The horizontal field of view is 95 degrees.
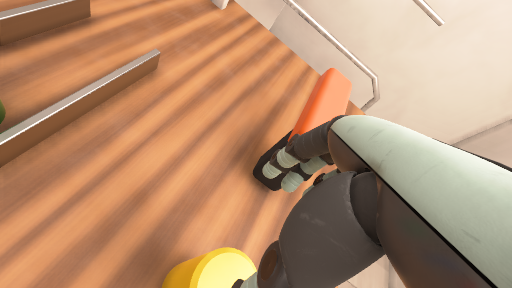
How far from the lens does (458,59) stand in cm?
138.4

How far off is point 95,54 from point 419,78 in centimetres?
177.7

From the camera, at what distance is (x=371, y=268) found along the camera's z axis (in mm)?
1427

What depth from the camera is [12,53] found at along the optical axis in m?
0.28

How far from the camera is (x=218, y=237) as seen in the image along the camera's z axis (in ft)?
0.97

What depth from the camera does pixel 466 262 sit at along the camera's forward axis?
1.67 inches

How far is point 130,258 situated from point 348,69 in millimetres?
1752

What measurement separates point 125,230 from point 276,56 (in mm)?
468

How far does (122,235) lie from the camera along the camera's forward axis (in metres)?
0.25

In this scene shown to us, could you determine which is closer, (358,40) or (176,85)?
(176,85)

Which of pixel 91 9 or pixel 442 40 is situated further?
pixel 442 40

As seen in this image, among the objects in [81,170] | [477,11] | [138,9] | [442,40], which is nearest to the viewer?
[81,170]

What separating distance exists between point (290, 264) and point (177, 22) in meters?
0.48

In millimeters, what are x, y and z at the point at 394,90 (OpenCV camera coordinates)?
(958, -370, 1639)

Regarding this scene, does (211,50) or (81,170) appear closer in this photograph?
(81,170)

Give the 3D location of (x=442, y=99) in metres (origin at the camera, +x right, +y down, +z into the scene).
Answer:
(1.223, -0.292, 1.554)

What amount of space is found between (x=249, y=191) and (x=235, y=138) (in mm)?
89

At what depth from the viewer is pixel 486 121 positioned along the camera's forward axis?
1.53 metres

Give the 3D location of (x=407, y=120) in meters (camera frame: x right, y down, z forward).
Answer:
(1.110, -0.172, 1.737)

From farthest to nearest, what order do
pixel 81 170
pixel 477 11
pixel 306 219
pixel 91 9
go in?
pixel 477 11 > pixel 91 9 > pixel 81 170 > pixel 306 219

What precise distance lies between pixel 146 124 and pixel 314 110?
222 millimetres

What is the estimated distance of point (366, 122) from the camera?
0.316 feet

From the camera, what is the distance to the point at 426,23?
1.34 m
